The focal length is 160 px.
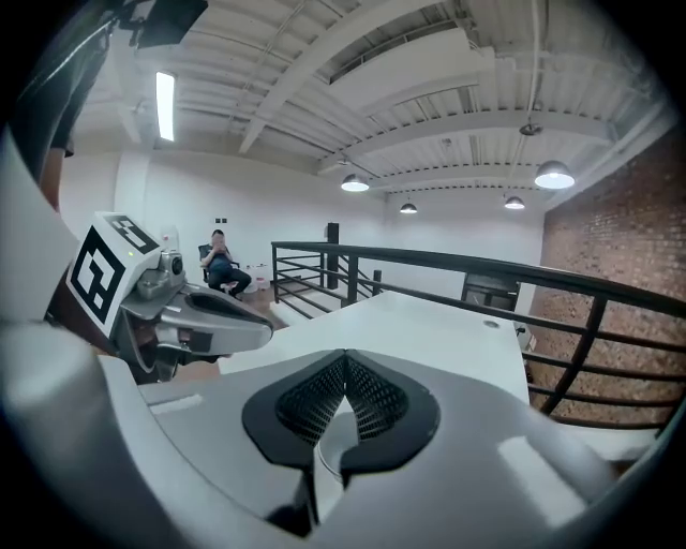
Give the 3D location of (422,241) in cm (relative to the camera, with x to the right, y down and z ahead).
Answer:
(297.8, -107.4, 574.1)

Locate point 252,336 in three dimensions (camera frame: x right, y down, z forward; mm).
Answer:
(-83, 59, 128)

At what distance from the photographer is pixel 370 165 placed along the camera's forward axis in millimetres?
3958

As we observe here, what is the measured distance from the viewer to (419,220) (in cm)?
571.4

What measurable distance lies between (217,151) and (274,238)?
86.01 inches

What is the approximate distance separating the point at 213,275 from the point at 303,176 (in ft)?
10.121

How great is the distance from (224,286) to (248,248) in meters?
1.207

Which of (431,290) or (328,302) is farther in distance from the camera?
(431,290)

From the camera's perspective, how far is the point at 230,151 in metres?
2.360

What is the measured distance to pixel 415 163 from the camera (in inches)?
141.12

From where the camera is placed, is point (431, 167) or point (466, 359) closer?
point (466, 359)

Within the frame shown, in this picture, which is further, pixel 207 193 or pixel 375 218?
pixel 375 218

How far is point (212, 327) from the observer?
10.2cm

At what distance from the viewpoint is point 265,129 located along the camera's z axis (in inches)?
90.38

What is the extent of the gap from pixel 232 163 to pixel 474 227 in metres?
6.889

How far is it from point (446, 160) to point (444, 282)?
12.681 ft

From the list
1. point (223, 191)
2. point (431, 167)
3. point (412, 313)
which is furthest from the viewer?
point (431, 167)

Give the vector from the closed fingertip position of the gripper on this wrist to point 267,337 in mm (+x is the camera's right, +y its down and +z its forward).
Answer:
(-67, 11, 33)

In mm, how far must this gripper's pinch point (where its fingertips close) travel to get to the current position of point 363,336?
369

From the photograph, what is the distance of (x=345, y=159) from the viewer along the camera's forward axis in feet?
8.808

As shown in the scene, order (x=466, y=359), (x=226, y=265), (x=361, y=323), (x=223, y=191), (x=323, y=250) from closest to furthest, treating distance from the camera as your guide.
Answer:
(x=466, y=359) → (x=361, y=323) → (x=323, y=250) → (x=226, y=265) → (x=223, y=191)

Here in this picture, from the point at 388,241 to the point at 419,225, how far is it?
4.796 ft

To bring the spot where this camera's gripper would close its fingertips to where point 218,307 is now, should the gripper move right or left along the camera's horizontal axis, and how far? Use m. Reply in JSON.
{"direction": "left", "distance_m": 0.123}

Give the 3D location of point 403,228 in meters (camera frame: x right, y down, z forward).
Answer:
(2.379, -1.659, 6.188)

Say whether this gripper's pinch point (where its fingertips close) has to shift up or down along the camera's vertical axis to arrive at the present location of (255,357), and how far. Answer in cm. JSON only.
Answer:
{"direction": "down", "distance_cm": 15.1}

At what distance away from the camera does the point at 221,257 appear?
2122mm

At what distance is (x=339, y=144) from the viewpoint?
9.936ft
